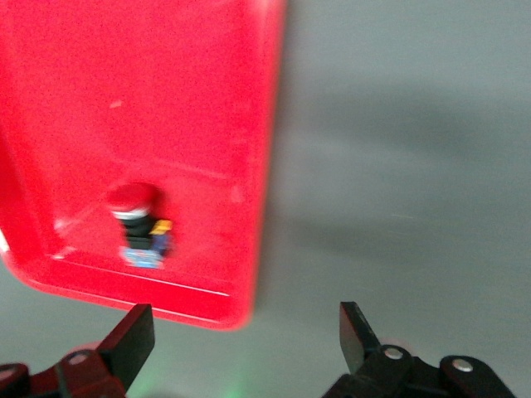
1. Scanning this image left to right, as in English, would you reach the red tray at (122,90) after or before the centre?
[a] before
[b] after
a
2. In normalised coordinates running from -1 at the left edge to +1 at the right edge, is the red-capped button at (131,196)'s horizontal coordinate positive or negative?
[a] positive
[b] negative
b
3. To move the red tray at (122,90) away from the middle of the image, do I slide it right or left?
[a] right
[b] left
b
